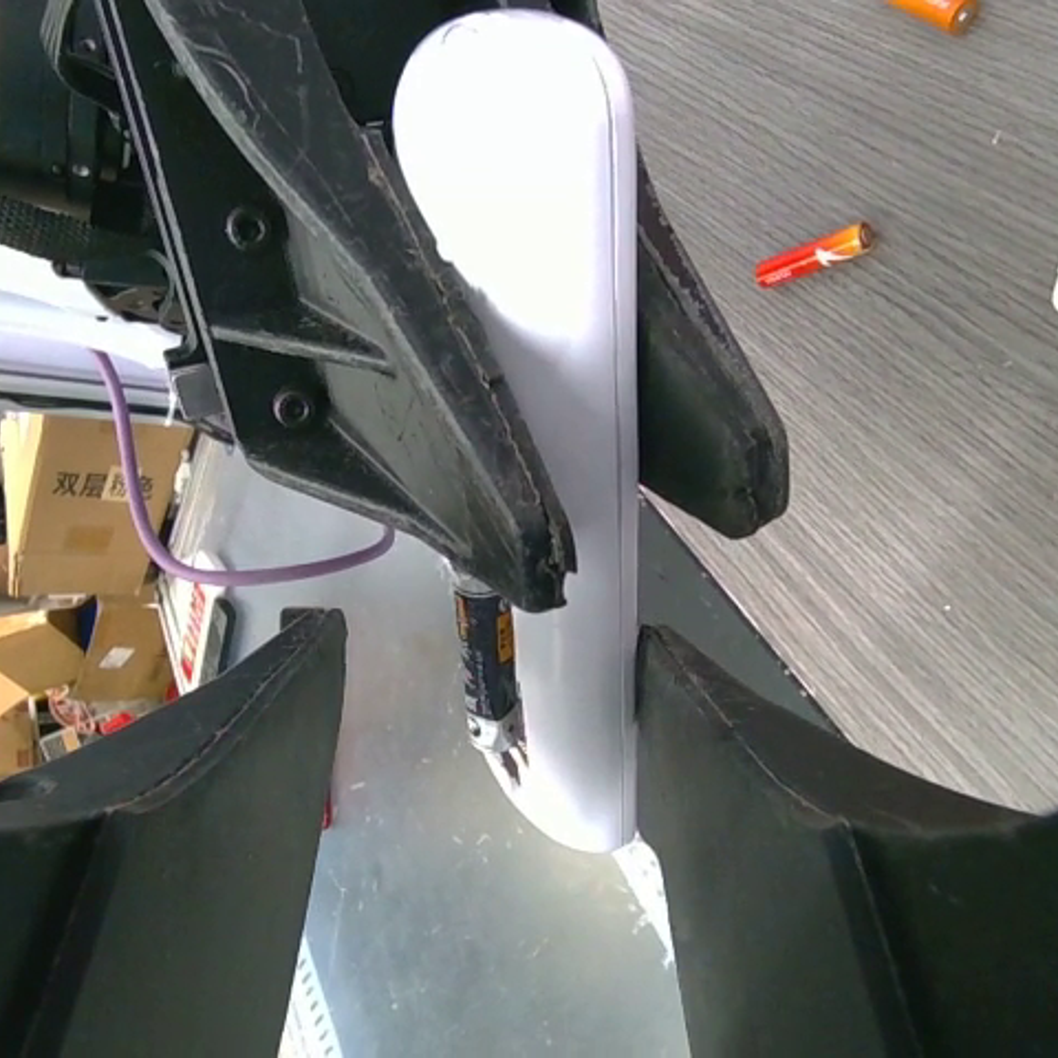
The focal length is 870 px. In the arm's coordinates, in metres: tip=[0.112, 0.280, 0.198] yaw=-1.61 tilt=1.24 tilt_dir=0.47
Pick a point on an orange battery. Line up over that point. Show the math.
Orange battery: at (845, 243)
Going straight down, the gripper lands at: (995, 627)
Error right in the image ≈ -0.035 m
Error up in the image ≈ 0.127 m
Image right, in the arm's axes = (cos(yaw), sin(yaw)) = (cos(-1.61), sin(-1.61)) = (-0.039, -0.999)
Image up, in the arm's axes = (-sin(yaw), cos(yaw)) = (0.999, -0.039)
Move = error right × image right + error up × image up = -0.035 × (-0.039, -0.999) + 0.127 × (0.999, -0.039) = (0.128, 0.030) m
New position = tip + move = (0.112, 0.280) + (0.128, 0.030) = (0.240, 0.310) m
Length of the move = √(0.128² + 0.030²) = 0.131 m
Lined up before the move (within 0.02 m)? 0.131 ≥ 0.02, so no
